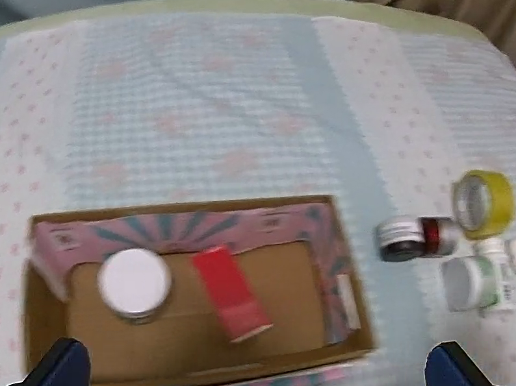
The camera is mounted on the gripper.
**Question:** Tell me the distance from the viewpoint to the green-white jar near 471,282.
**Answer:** 45.6 centimetres

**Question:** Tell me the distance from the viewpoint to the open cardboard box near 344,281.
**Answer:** 39.3 centimetres

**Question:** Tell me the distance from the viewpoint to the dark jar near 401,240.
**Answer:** 48.0 centimetres

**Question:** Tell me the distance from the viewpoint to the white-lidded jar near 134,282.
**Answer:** 39.6 centimetres

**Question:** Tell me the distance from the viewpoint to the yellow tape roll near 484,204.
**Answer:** 49.9 centimetres

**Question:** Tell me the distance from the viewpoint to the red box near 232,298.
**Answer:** 41.8 centimetres

